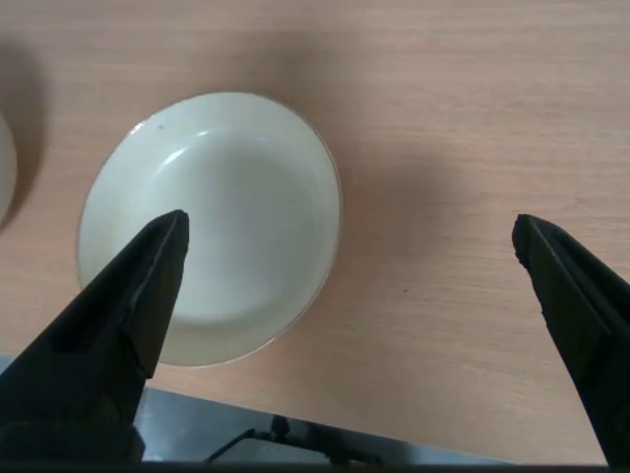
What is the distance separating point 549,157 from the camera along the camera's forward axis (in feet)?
0.648

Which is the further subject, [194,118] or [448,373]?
[194,118]

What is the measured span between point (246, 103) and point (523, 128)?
0.143m

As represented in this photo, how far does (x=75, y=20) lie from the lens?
30.8cm

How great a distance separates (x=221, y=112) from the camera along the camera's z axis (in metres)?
0.238

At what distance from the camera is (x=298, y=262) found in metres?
0.210

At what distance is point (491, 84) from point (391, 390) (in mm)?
158

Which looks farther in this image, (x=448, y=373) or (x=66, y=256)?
(x=66, y=256)

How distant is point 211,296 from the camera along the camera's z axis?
0.705ft

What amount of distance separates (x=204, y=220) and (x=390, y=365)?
0.121 metres

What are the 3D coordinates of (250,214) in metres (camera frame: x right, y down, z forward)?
(-0.034, -0.011, 0.224)

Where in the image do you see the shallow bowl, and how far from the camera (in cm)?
[213,225], 22.8 cm

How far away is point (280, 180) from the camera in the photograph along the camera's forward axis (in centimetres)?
22.6

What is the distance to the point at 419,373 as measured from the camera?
18.2 cm

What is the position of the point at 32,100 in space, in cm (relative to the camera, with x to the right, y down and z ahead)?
(-19.2, -9.2, 29.2)

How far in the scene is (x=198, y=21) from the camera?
0.913ft

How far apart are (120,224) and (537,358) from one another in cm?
22.0
